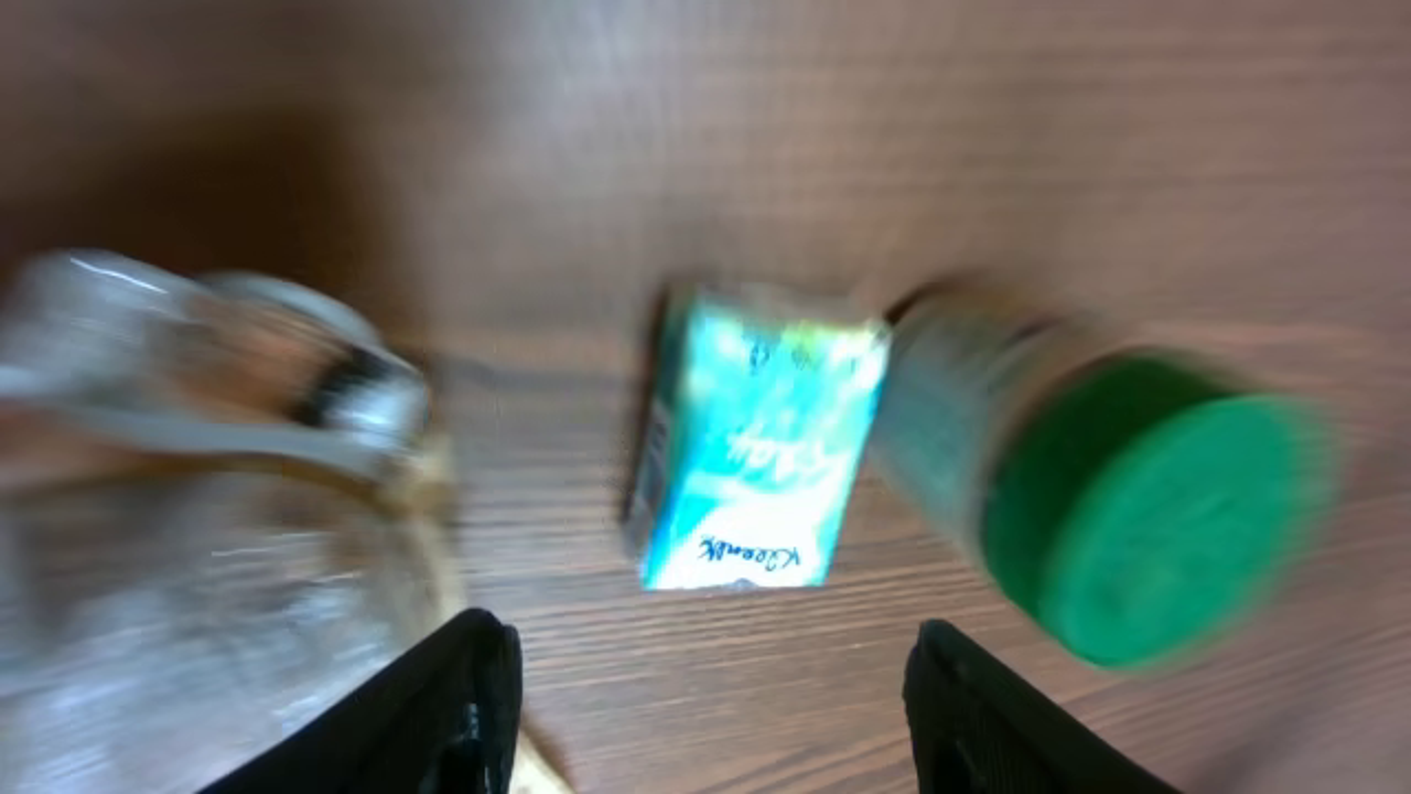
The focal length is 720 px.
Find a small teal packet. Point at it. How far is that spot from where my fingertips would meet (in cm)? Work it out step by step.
Where the fingertips would meet: pixel (701, 652), depth ≈ 9.5 cm
Small teal packet: pixel (772, 356), depth ≈ 16.0 cm
Forward = object depth - fingertip depth = 16.0 - 9.5 = 6.5 cm
Right of the fingertips ≈ 1.5 cm
Down from the fingertips ≈ -4.3 cm
Total distance = √(forward² + right² + down²) = √(6.5² + 1.5² + (-4.3)²) = 7.9 cm
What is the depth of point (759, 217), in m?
0.176
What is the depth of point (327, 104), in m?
0.140
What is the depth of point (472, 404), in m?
0.173
